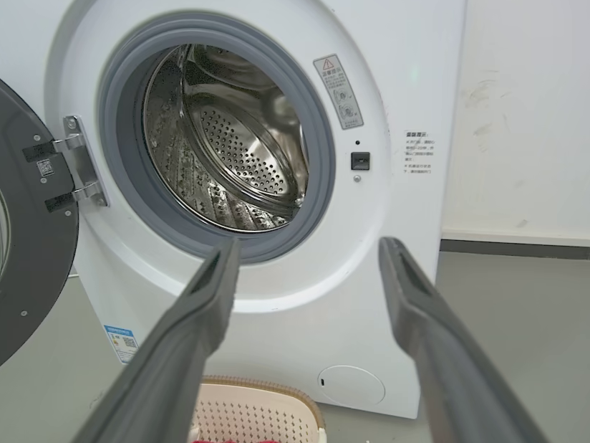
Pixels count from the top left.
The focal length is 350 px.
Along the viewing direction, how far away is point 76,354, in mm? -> Close to 857 millimetres.
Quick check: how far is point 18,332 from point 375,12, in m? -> I'd say 0.607 metres.
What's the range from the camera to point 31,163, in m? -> It's roughly 0.471 metres from the lens.
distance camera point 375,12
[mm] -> It's about 334 millimetres away.
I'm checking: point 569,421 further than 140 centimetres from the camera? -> No
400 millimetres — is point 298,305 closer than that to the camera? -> No
